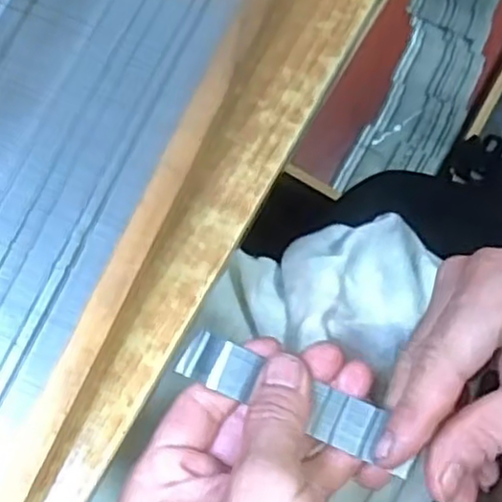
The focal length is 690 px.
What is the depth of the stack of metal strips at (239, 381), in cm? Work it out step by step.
Edge pixels: (183, 351), (380, 439)
Real size: about 9.0 cm
Size in pixels = sqrt((380 - 183)^2 + (439 - 351)^2) = 216 px
Distance from the camera = focal length * real size / size in pixels = 690 * 9.0 / 216 = 28.8 cm
